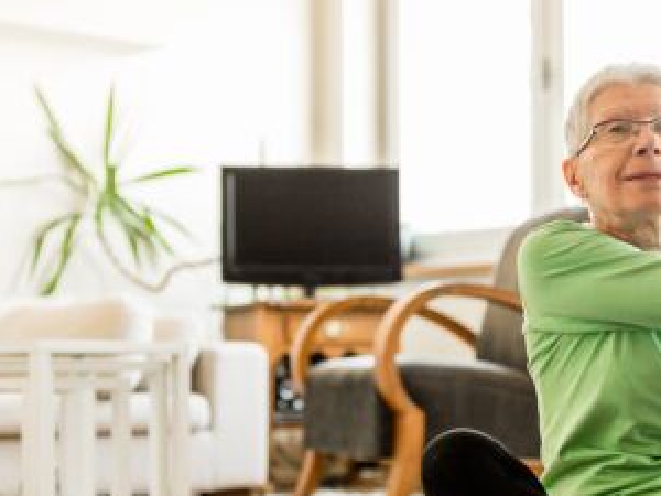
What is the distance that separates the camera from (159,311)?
5.45 meters

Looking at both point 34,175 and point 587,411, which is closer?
point 587,411

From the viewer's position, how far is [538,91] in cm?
603

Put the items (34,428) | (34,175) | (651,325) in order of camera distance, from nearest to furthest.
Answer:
(651,325) < (34,428) < (34,175)

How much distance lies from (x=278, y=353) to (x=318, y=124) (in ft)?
4.68

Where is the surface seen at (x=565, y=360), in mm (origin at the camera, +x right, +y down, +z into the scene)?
(281, 135, 1848)

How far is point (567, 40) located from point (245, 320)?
5.41 feet

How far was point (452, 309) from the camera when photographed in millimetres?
6134

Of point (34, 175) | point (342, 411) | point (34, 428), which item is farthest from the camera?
point (34, 175)

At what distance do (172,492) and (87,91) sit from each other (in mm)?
2508

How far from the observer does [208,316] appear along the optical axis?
604cm

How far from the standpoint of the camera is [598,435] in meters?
1.80

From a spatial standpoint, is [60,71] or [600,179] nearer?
[600,179]

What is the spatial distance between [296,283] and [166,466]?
203cm

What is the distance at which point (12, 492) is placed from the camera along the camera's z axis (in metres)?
4.33

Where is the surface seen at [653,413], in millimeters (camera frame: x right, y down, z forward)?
(371, 190, 1769)

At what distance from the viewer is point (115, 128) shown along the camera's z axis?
5.90 metres

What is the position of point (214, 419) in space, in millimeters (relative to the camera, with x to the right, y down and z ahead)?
(-363, 539, 4818)

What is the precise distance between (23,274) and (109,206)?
15.8 inches

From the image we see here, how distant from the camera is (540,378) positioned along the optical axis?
6.21 ft

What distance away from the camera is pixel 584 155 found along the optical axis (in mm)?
1868

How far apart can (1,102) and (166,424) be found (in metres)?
2.27

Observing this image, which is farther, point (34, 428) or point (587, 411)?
point (34, 428)
